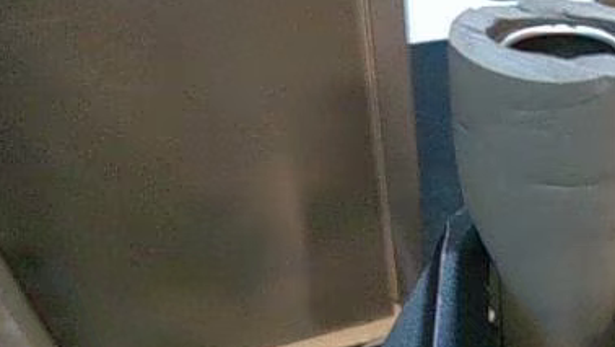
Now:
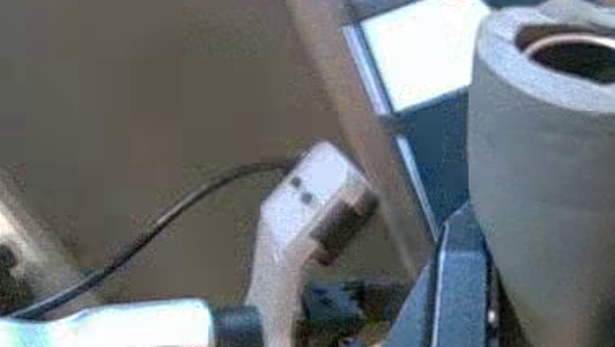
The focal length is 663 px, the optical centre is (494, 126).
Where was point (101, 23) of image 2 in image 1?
out of view
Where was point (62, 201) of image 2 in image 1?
out of view
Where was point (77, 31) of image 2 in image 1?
out of view
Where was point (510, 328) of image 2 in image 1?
on the gripper
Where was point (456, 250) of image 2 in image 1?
on the gripper
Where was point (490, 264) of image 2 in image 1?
on the gripper
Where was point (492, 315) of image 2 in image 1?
on the gripper
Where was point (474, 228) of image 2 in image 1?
on the gripper
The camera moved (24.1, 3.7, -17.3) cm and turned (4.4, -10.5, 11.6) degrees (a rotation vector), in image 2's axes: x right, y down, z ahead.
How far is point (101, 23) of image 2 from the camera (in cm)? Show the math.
Same point in image 1: out of view, so can't triangulate
Depth by eye ≈ 88.3 cm
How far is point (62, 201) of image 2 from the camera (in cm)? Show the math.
Same point in image 1: out of view, so can't triangulate
Depth by eye ≈ 95.4 cm
